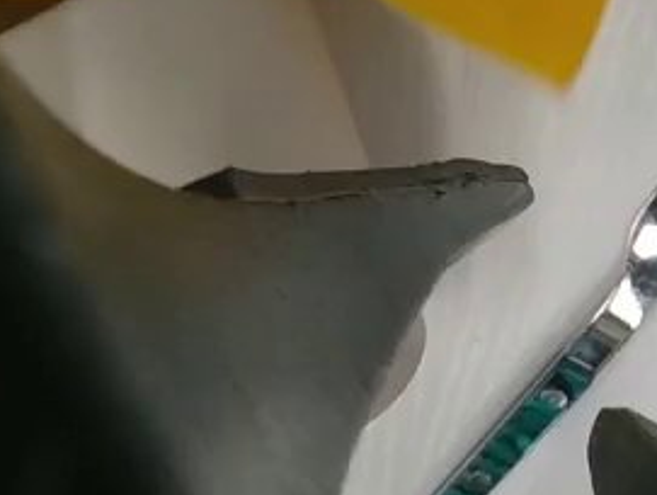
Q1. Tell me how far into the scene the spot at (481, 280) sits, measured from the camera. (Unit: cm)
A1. 26.9

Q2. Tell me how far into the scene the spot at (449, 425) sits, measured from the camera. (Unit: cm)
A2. 30.6

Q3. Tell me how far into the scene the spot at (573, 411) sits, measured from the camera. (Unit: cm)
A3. 28.7

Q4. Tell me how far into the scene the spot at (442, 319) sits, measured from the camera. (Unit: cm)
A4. 28.1

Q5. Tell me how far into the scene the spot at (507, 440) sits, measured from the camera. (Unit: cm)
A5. 29.2

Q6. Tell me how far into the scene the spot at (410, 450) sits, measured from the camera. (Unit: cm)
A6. 31.8

